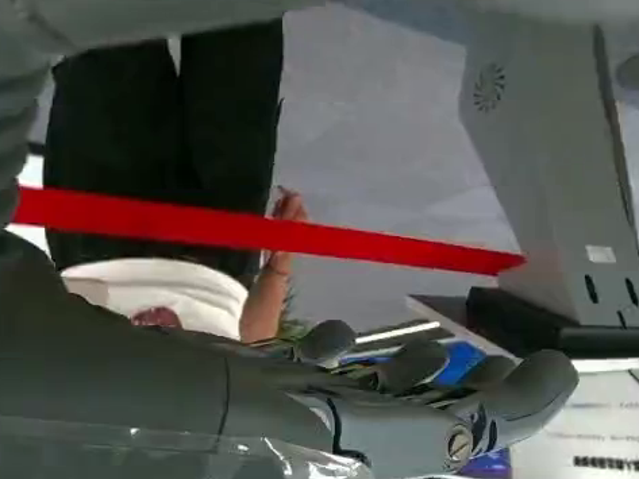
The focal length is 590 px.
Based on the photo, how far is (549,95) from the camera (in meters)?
1.051

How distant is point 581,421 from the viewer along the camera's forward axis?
17.192ft

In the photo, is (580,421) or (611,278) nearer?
(611,278)

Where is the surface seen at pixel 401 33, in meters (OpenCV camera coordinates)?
(0.259, -0.642, 1.785)

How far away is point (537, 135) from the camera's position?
0.991m

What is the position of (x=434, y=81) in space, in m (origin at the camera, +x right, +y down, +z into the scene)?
(0.417, -0.570, 2.062)

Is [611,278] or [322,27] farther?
[322,27]

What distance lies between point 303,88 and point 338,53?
257 mm

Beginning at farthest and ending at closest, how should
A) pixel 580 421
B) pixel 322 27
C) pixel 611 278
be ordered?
1. pixel 580 421
2. pixel 322 27
3. pixel 611 278

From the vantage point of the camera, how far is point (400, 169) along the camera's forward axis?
2835 millimetres

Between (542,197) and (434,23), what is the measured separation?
98.4 centimetres

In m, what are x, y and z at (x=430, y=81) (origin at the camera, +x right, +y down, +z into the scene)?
(0.402, -0.570, 2.062)

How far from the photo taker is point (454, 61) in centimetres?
193.2

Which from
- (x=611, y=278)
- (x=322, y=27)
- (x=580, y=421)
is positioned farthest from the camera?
(x=580, y=421)

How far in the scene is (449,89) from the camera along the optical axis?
2.115 meters

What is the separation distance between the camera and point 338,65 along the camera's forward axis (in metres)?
1.974

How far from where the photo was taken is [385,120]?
236.0 cm

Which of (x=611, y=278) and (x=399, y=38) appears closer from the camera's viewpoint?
(x=611, y=278)

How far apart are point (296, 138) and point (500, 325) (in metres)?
1.760

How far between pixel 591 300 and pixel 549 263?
0.087 m

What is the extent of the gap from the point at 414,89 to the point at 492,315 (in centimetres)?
135.7

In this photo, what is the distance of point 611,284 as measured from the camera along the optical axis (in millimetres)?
902

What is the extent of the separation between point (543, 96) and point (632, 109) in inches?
58.55
